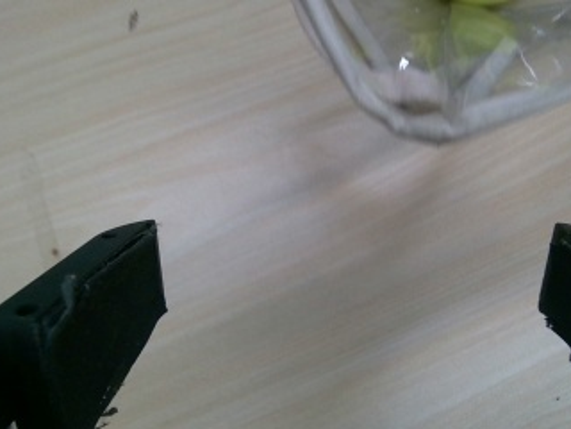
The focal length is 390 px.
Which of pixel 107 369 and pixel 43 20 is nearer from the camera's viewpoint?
pixel 107 369

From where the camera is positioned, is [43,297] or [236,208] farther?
[236,208]

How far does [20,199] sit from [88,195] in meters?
0.04

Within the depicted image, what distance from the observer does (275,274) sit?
0.20 m

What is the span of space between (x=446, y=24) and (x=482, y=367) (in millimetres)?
198

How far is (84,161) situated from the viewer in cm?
22.8

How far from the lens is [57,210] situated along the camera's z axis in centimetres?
22.0

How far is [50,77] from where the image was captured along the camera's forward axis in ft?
0.82

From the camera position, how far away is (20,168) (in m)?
0.23

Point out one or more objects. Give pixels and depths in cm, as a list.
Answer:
- pouch [420,117]: 11.2 cm

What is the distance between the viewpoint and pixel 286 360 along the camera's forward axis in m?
0.18

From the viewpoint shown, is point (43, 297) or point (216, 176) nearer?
point (43, 297)

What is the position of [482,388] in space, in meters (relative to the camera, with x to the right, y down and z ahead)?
(0.091, 0.080, 0.171)

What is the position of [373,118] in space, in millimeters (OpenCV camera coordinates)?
(51, -55, 219)

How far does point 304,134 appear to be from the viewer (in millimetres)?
220

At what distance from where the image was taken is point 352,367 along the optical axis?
0.588ft

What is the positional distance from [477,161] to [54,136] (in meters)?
0.24
